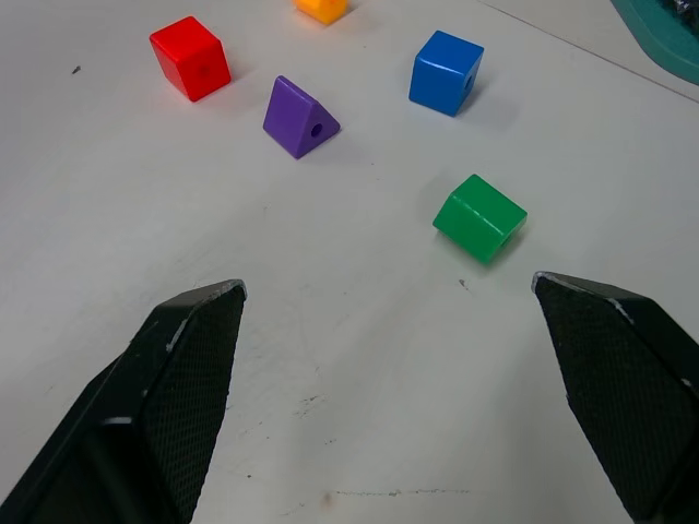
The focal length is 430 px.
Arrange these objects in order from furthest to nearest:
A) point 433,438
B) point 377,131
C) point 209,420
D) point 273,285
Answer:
1. point 377,131
2. point 273,285
3. point 433,438
4. point 209,420

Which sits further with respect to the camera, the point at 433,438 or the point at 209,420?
the point at 433,438

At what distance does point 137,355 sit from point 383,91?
227 mm

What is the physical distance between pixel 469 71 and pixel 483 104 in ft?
0.102

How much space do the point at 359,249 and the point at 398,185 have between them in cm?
4.2

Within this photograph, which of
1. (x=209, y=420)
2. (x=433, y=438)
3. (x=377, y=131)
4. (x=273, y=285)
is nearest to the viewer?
(x=209, y=420)

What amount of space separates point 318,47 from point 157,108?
0.107 m

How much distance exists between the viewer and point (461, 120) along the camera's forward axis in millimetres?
241

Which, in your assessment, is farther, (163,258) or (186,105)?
(186,105)

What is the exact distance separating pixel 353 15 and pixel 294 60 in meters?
0.061

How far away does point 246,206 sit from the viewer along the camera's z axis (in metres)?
0.211

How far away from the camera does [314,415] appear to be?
0.538 feet

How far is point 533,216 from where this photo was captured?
0.208 metres

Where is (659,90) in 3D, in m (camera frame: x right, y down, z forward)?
(0.188, -0.103, 0.258)

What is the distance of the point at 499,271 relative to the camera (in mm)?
194

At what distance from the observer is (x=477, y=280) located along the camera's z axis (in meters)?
0.192

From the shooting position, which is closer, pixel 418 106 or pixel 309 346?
pixel 309 346

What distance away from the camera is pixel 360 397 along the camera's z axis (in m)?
0.167

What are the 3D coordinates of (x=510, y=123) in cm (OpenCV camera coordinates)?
(9.0, -7.6, 24.0)

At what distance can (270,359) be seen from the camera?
0.573ft

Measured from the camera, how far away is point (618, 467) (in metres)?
0.073

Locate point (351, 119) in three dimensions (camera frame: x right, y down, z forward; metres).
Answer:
(0.001, -0.078, 0.241)
